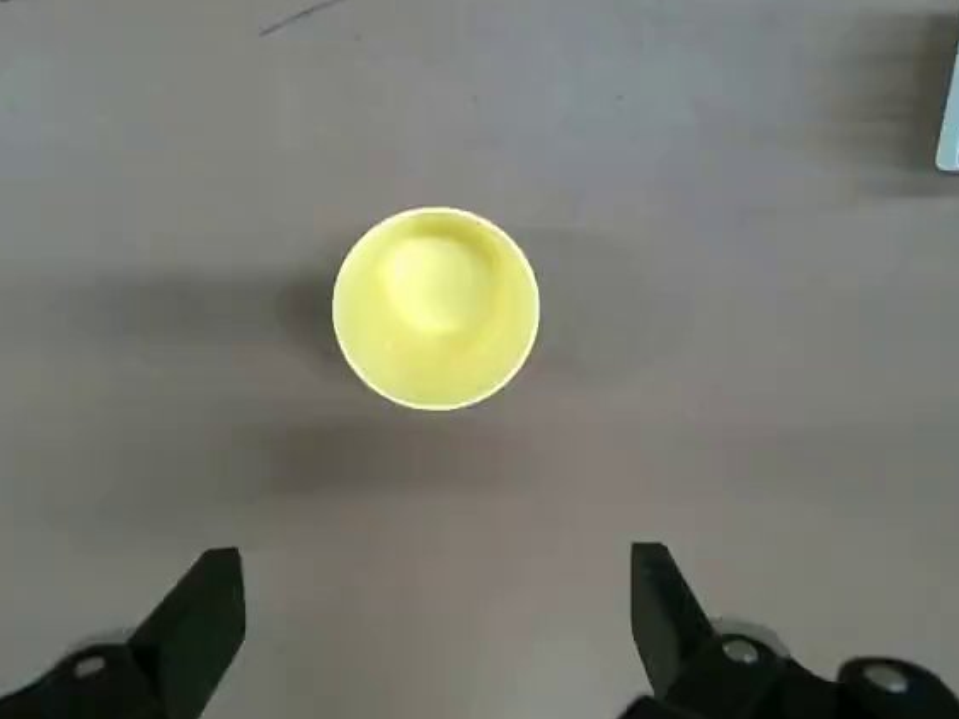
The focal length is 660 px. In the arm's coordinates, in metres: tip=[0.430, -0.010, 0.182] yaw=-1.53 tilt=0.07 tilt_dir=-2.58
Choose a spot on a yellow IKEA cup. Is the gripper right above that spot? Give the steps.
Yellow IKEA cup: at (438, 312)
Going straight down, the gripper lands at: (448, 416)
Error right in the image ≈ -0.005 m
Error up in the image ≈ 0.027 m
Image right, in the arm's axes = (cos(yaw), sin(yaw)) = (cos(-1.53), sin(-1.53)) = (0.041, -0.999)
Image up, in the arm's axes = (-sin(yaw), cos(yaw)) = (0.999, 0.041)
Move = error right · image right + error up · image up = -0.005 · (0.041, -0.999) + 0.027 · (0.999, 0.041) = (0.027, 0.006) m
New position = tip + move = (0.430, -0.010) + (0.027, 0.006) = (0.457, -0.004) m
Distance to move = √(0.027² + 0.006²) = 0.028 m
Lined up (within 0.02 m)? 0.028 ≥ 0.02, so no
